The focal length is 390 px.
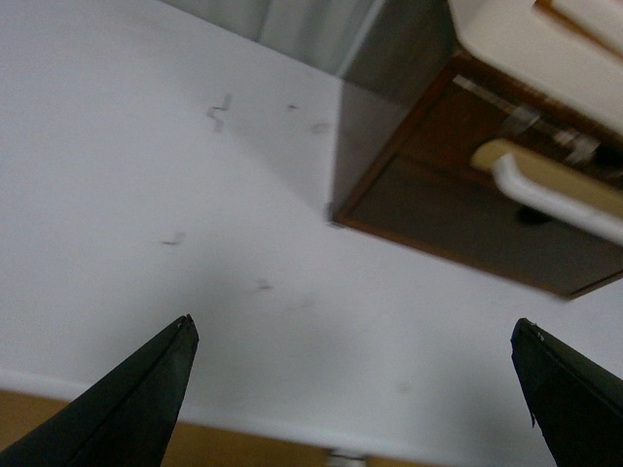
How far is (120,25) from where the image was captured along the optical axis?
1.544ft

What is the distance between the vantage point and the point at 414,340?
380mm

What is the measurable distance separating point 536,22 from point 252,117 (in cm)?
31.6

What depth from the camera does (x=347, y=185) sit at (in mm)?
389

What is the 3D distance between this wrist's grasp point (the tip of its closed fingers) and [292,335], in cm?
24.5

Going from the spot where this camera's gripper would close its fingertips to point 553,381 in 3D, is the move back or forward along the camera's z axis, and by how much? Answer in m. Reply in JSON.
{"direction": "back", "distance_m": 0.018}

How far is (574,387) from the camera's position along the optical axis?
7.8cm

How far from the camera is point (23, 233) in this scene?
0.990 feet

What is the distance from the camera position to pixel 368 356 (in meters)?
0.353

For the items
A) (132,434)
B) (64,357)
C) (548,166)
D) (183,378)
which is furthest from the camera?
(548,166)

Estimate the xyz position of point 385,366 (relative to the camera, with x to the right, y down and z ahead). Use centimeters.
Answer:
(6.8, 11.6, 35.4)

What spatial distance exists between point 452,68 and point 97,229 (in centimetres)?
30.2

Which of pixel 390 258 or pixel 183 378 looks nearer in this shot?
pixel 183 378

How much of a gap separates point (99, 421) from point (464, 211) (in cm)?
36.3

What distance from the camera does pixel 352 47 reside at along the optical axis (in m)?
0.544

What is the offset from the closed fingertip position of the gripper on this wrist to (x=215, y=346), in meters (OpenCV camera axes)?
(-0.084, 0.064, 0.205)

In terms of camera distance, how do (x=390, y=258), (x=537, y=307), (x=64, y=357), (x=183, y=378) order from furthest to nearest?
(x=537, y=307) → (x=390, y=258) → (x=64, y=357) → (x=183, y=378)

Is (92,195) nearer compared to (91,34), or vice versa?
(92,195)

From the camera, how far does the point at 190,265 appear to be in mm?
339

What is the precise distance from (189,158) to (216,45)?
21.2 centimetres

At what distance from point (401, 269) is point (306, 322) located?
13.3 cm

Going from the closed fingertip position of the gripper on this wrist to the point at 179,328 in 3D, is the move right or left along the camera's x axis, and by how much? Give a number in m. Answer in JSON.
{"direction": "left", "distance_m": 0.040}

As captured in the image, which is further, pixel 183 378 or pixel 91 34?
pixel 91 34

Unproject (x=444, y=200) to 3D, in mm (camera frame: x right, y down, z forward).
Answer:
(124, -36, 362)

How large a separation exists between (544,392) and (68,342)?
0.291 m

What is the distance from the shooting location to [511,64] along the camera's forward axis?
0.836 feet

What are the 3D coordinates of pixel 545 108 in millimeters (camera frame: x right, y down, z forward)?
(168, -94, 276)
